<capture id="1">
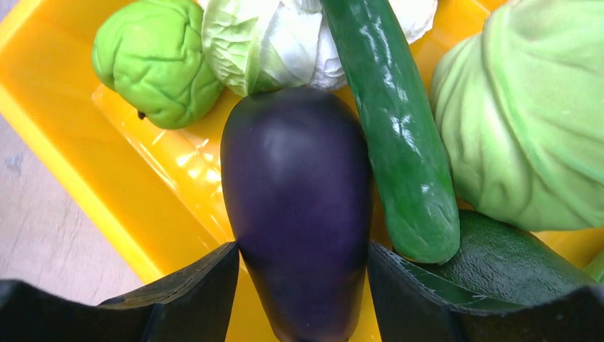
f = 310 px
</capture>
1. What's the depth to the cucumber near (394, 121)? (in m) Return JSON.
{"value_m": 0.118}
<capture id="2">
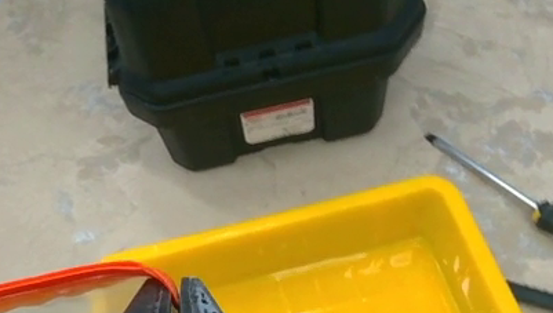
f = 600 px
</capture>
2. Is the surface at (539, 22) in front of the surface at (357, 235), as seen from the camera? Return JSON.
{"value": false}
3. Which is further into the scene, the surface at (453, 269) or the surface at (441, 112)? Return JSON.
{"value": "surface at (441, 112)"}
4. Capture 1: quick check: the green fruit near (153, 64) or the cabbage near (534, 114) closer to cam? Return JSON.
{"value": "cabbage"}
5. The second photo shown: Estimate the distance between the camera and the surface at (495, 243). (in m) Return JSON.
{"value_m": 0.448}
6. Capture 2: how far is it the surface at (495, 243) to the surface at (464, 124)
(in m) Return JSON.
{"value_m": 0.106}
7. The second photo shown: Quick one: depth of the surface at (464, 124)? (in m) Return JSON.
{"value_m": 0.508}
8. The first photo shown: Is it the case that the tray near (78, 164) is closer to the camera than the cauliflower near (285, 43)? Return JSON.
{"value": false}
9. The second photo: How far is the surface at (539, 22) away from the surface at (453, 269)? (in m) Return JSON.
{"value_m": 0.272}
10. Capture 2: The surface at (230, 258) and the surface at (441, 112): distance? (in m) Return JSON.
{"value_m": 0.223}
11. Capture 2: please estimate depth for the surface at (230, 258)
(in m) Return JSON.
{"value_m": 0.413}
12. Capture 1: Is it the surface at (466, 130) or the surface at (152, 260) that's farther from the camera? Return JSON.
{"value": "surface at (152, 260)"}
